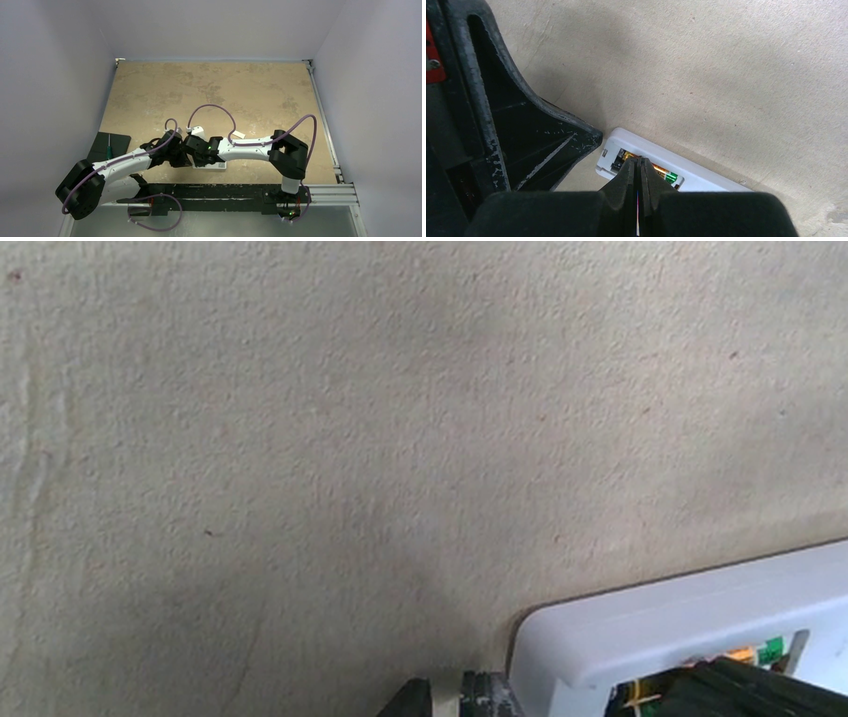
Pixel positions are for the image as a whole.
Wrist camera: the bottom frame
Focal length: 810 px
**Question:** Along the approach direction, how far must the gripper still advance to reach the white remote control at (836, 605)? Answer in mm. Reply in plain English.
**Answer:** Only counting the approach direction, the white remote control at (836, 605) is forward of the fingertip plane by 23mm.

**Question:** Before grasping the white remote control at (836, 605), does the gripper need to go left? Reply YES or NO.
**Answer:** NO

